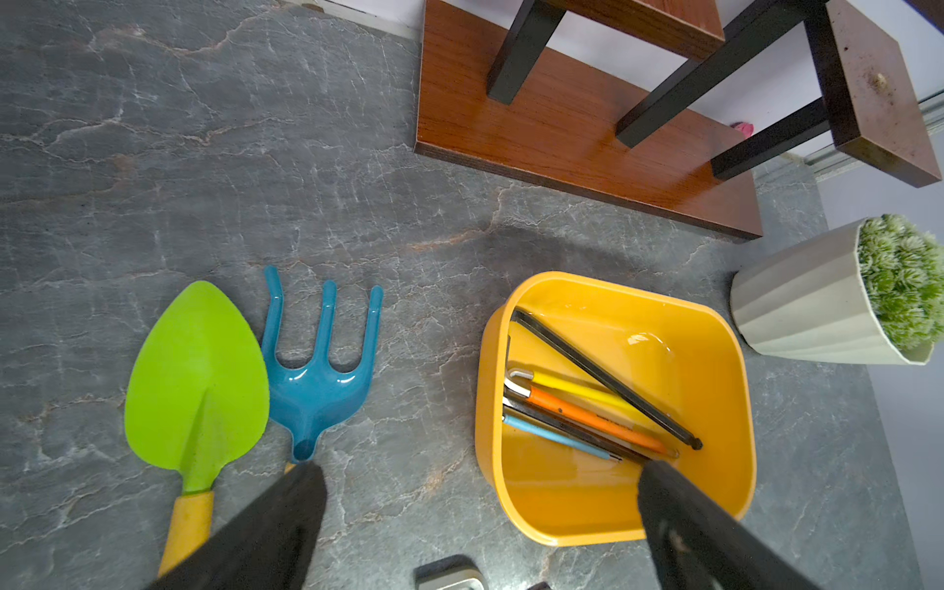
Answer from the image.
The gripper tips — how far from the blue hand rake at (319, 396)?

About 163 millimeters straight-line.

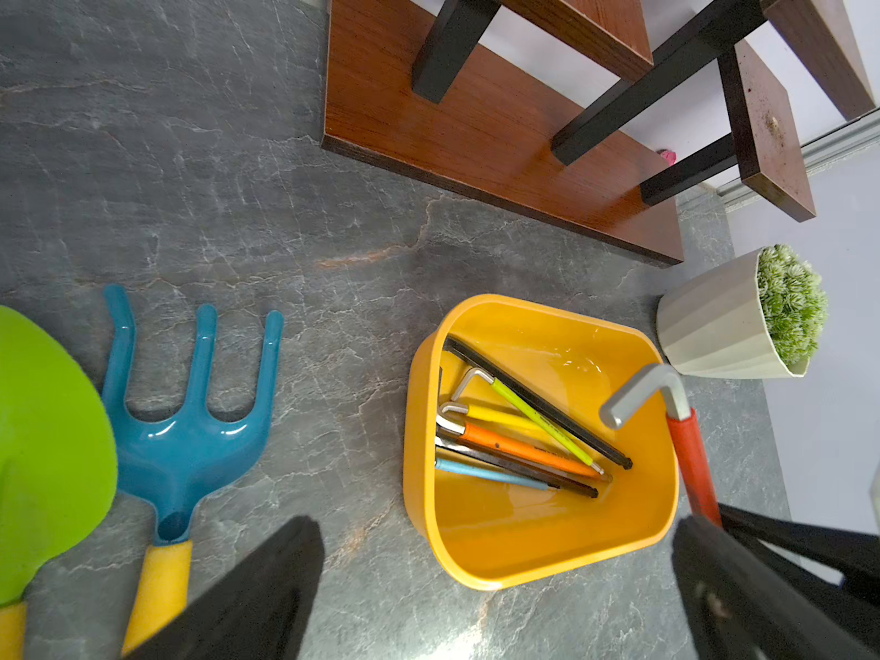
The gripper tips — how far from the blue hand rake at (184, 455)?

About 181 millimeters straight-line.

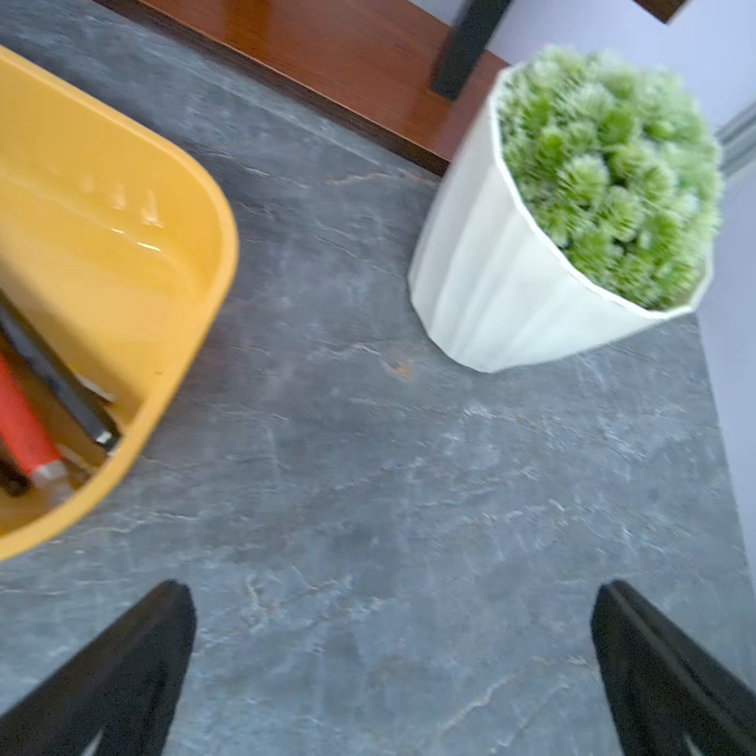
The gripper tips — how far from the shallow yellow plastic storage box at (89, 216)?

About 234 millimeters straight-line.

